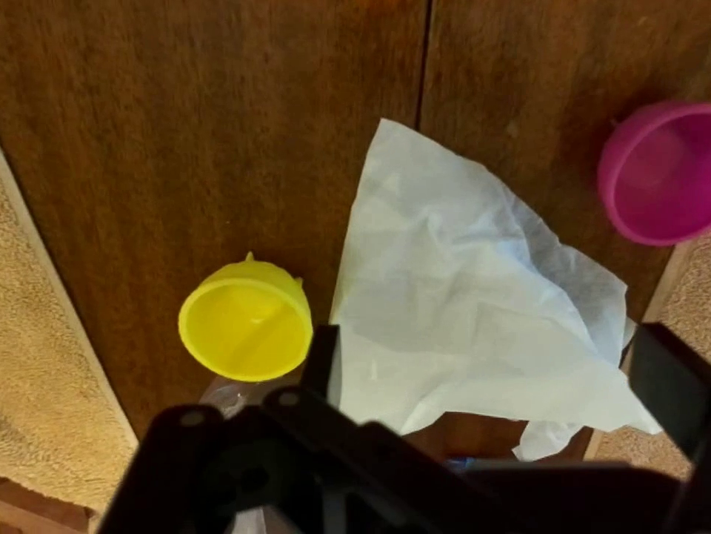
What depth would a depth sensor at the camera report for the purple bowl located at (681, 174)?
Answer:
23.1 cm
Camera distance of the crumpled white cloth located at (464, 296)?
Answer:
26.0 cm
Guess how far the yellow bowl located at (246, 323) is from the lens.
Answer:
27.0 cm
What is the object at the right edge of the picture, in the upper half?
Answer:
It is a round pink-purple bowl or cup.
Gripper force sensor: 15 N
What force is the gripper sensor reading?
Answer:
The gripper force sensor reads 15 N.
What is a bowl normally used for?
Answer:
A bowl is normally used for holding food or liquid.
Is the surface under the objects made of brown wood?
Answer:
Yes, it looks like brown wood.
